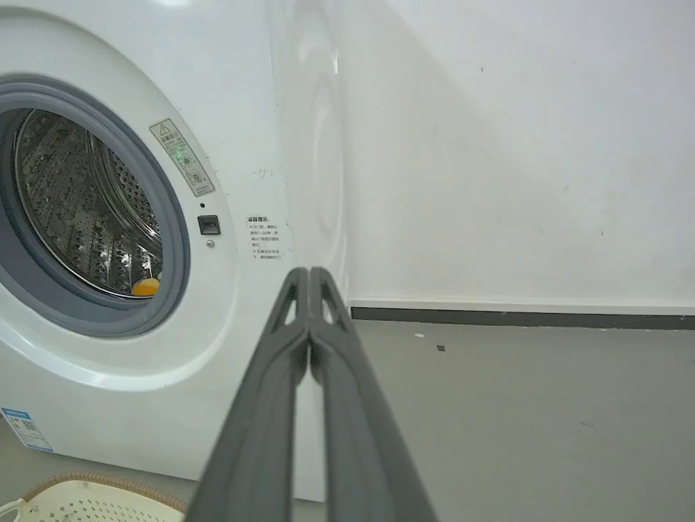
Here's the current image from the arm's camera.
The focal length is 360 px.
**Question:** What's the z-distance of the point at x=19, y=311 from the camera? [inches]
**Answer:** roughly 19 inches

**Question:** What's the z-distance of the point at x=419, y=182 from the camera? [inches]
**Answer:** roughly 33 inches

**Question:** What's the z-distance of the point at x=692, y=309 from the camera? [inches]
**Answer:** roughly 35 inches

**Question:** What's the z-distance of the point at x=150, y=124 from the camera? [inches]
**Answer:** roughly 13 inches

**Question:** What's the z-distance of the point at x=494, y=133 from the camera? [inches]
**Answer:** roughly 31 inches

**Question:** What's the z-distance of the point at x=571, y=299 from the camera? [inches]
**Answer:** roughly 36 inches

